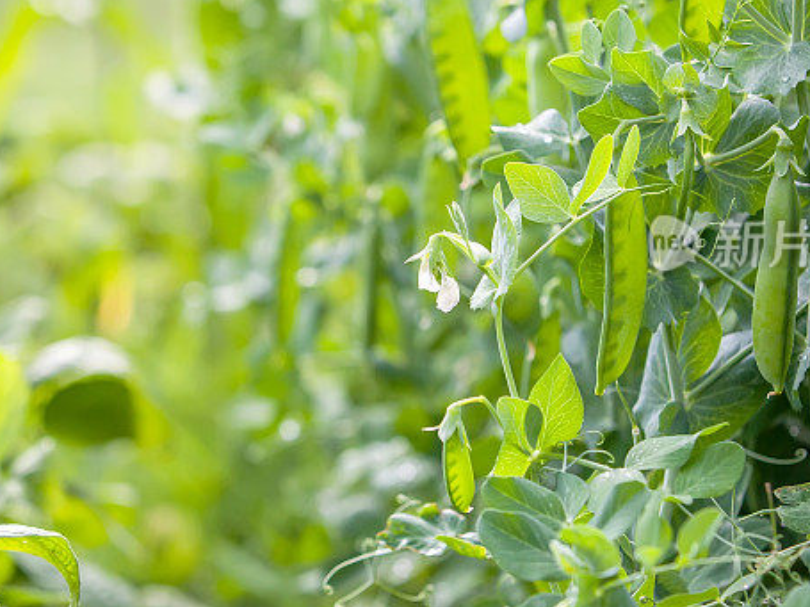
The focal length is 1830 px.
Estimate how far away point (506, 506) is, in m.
0.555
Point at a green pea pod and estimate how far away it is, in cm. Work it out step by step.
Position in the image: (622, 267)
Edge pixels: (600, 392), (636, 125)
Size in pixels = √((636 - 600)² + (392 - 125)²) = 269 px
Physical size ≈ 8.3 cm
Depth = focal length × physical size / size in pixels = 1830 × 8.3 / 269 = 56.5 cm
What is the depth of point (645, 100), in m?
0.572
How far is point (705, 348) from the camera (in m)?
0.592
